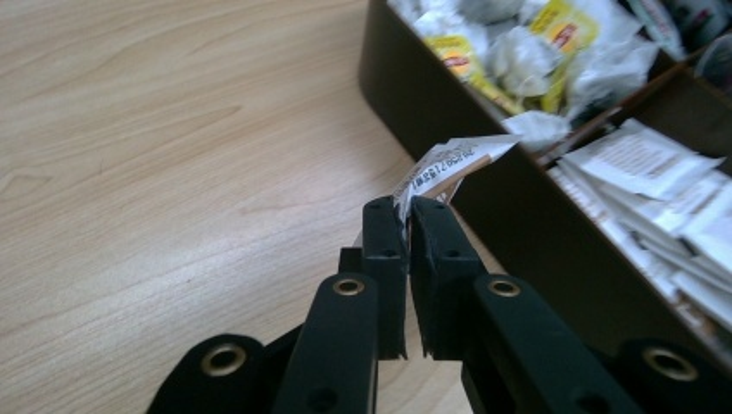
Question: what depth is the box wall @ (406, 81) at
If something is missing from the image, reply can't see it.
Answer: 17.4cm

